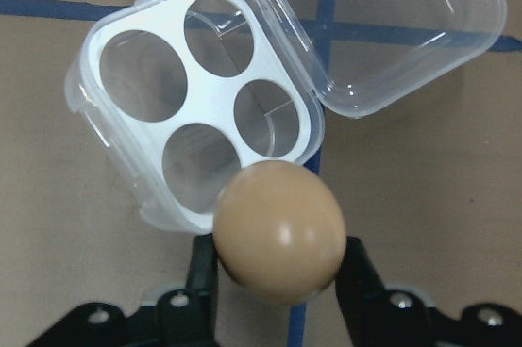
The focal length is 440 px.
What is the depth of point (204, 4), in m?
0.253
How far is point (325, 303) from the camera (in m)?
0.276
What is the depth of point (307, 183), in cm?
14.1
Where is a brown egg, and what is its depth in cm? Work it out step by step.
Position in the image: (278, 230)
Opposite edges: (222, 193), (338, 269)
Span in the image = √((338 - 222)² + (269 - 193)²) = 139 px
Actual span ≈ 4.4 cm
Distance = focal length × actual span / span in the image = 440 × 4.4 / 139 = 13.9 cm
